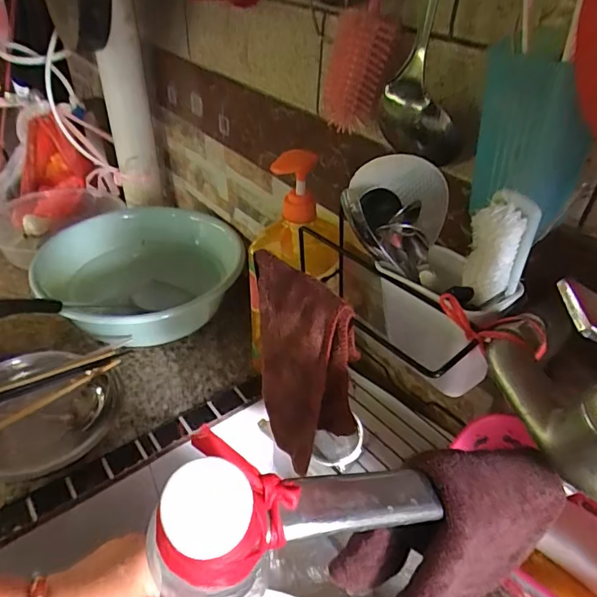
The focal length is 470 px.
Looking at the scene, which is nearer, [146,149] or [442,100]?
[442,100]

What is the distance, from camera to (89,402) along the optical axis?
0.560m

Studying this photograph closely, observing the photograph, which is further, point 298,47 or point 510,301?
point 298,47

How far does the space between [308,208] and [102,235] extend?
18.61 inches

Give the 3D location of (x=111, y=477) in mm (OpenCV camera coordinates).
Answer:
(-210, 201, 527)

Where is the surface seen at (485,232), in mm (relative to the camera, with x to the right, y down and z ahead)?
(123, -43, 310)

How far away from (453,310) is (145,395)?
46.0 cm

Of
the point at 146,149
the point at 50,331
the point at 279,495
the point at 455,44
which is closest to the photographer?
the point at 279,495

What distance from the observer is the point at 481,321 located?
0.329 m

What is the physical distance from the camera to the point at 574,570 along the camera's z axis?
1.137 ft

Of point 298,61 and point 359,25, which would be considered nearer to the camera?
point 359,25

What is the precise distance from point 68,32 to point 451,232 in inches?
24.16

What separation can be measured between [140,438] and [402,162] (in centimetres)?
44.5

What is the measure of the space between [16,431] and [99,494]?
0.120m

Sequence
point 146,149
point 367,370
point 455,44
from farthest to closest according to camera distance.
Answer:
point 146,149, point 367,370, point 455,44

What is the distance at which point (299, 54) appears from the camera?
1.730 feet

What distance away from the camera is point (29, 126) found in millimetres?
1022

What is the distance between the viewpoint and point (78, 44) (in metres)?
0.689

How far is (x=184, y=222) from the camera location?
2.670 feet

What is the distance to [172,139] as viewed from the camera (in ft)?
2.848

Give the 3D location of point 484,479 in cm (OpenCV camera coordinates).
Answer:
(10.2, 9.9, 25.7)

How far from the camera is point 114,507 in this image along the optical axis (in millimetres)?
526

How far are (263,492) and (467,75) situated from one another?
0.339m
